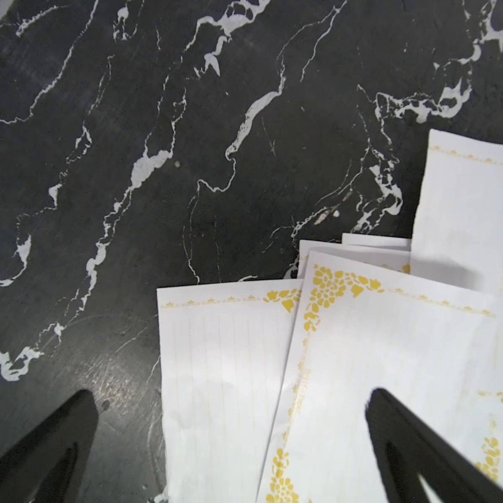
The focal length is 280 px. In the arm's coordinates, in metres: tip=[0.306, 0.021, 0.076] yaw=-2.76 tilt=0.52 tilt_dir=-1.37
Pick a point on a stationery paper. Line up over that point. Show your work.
Stationery paper: pixel (226, 325)
Going straight down, the gripper lands at: (220, 346)
Error right in the image ≈ 0.002 m
Error up in the image ≈ 0.011 m
Image right, in the arm's axes = (cos(yaw), sin(yaw)) = (cos(-2.76), sin(-2.76)) = (-0.928, -0.372)
Image up, in the arm's axes = (-sin(yaw), cos(yaw)) = (0.372, -0.928)
Move = error right × image right + error up × image up = 0.002 × (-0.928, -0.372) + 0.011 × (0.372, -0.928) = (0.002, -0.011) m
Goal = tip + move = (0.306, 0.021) + (0.002, -0.011) = (0.308, 0.010) m
Length of the move = √(0.002² + (-0.011)²) = 0.011 m
Lined up to begin with (within 0.02 m)? 0.011 < 0.02, so yes
